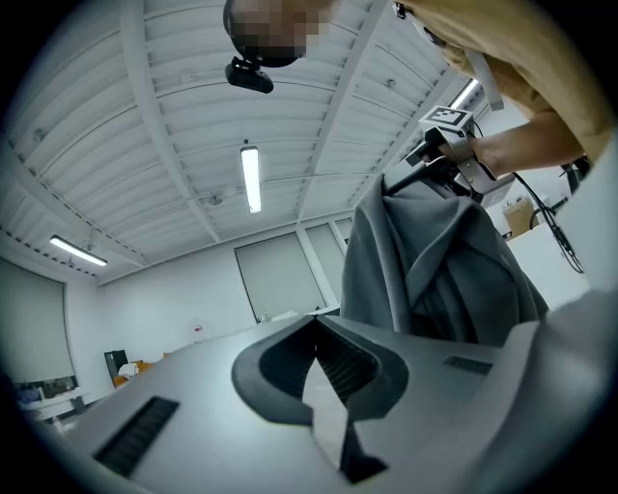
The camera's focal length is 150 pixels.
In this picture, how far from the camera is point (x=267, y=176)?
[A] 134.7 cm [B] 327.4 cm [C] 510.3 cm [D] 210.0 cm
[D] 210.0 cm
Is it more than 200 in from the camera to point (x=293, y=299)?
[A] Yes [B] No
[B] No
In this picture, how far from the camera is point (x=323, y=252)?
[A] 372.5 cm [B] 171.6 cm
[A] 372.5 cm
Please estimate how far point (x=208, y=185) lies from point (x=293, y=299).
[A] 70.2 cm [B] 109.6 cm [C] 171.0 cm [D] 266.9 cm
[D] 266.9 cm
